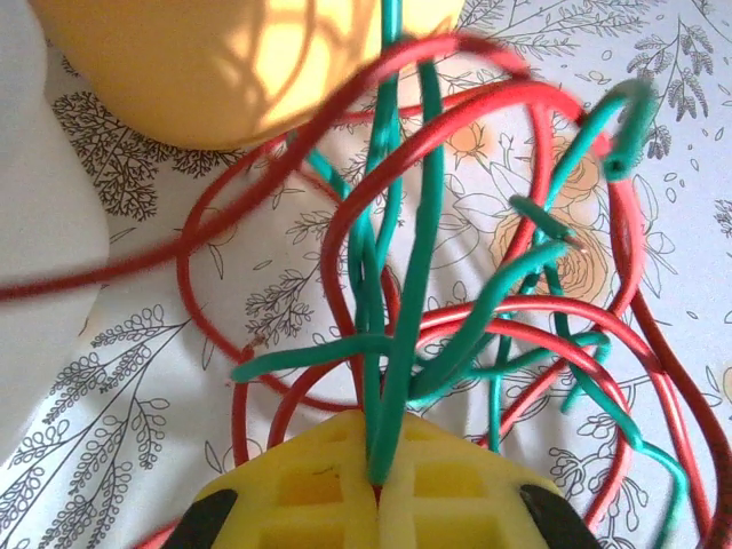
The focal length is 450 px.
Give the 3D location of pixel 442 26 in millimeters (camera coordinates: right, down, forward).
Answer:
(26, -89, 158)

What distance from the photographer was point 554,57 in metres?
0.190

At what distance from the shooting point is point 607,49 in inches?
7.71

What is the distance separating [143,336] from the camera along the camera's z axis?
11.8 centimetres

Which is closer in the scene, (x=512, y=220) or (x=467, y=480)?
(x=467, y=480)

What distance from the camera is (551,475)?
0.113 m

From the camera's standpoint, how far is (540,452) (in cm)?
11.5

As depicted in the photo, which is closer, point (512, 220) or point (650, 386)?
point (650, 386)

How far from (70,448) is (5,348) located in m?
0.037

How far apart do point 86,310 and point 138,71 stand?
6.0 centimetres

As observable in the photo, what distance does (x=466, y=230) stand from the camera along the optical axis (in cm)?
14.4

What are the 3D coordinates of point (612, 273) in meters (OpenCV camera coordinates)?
(0.078, 0.000, 0.143)

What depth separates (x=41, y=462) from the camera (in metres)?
0.103

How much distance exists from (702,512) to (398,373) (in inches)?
3.72

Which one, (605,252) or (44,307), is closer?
(44,307)

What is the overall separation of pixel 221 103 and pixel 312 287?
0.056m

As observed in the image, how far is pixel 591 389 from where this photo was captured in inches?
4.34
